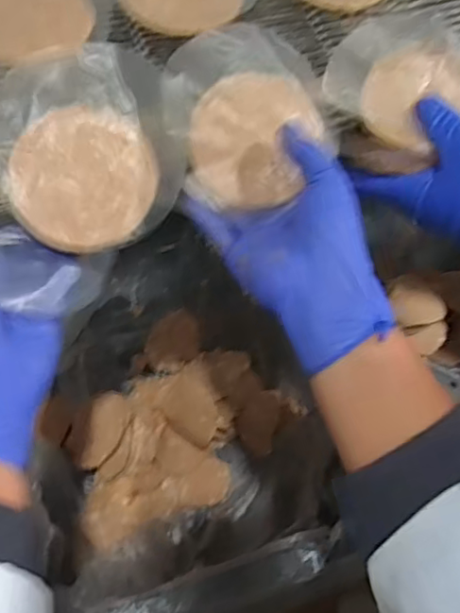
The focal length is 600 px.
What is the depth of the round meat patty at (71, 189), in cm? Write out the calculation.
Endpoints: (3, 180), (159, 180)
Physical span ≈ 9.5 cm
Apparent span = 159 - 3 = 156 px
Distance = focal length · physical span / apparent span = 600 · 9.5 / 156 = 36.5 cm
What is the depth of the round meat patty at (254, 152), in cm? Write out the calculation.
Endpoints: (186, 141), (327, 141)
Physical span ≈ 9.0 cm
Apparent span = 327 - 186 = 141 px
Distance = focal length · physical span / apparent span = 600 · 9.0 / 141 = 38.3 cm
